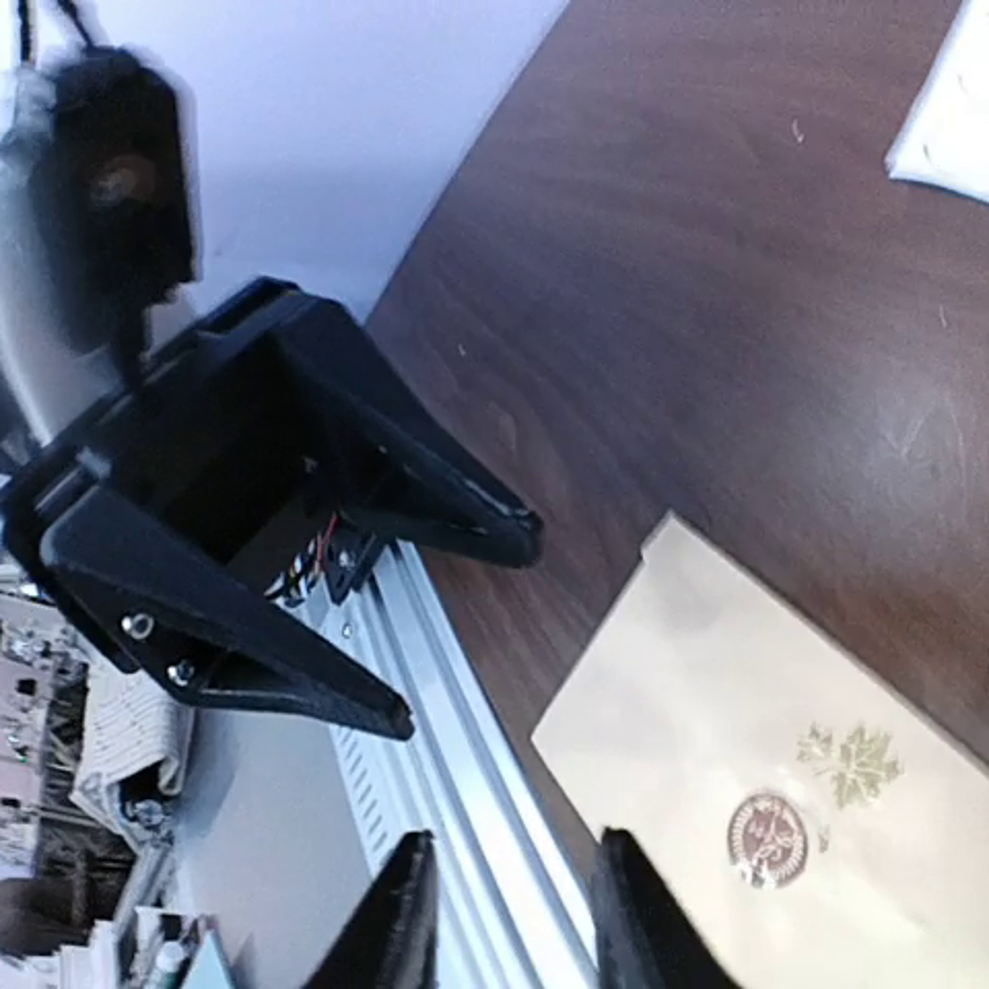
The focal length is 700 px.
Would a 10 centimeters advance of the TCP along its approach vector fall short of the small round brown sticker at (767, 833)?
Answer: No.
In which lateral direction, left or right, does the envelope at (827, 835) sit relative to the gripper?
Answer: Right.
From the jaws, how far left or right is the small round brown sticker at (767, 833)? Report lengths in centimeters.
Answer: Right by 7.8 centimeters.
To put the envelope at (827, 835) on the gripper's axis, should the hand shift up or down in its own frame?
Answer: Down.
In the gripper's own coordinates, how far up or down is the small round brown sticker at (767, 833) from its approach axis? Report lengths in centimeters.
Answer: Down by 8.3 centimeters.
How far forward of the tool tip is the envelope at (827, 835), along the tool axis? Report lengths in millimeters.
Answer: Approx. 54 millimeters.
